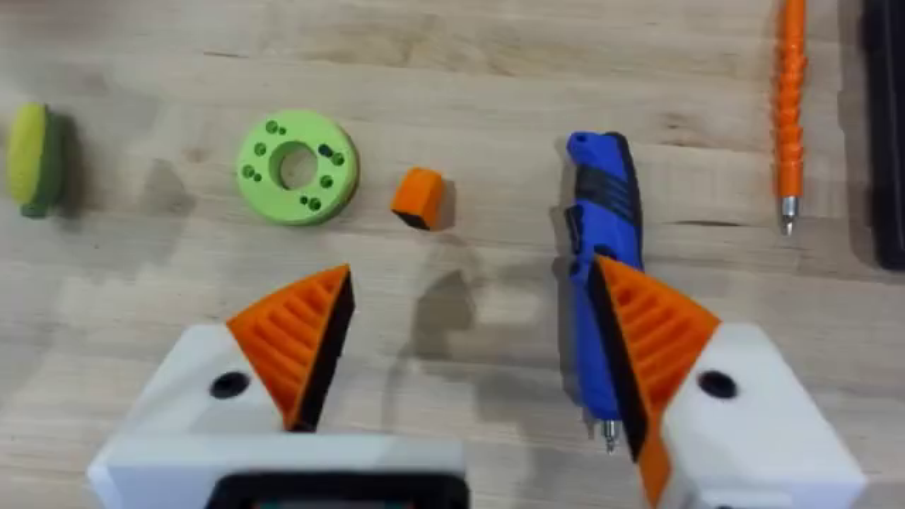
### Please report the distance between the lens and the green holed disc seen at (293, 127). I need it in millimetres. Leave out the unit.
394

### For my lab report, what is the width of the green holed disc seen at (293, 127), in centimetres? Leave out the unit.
9.1

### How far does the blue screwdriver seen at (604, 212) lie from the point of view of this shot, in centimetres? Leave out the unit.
36.3

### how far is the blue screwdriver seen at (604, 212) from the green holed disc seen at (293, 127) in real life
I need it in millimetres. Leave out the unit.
240

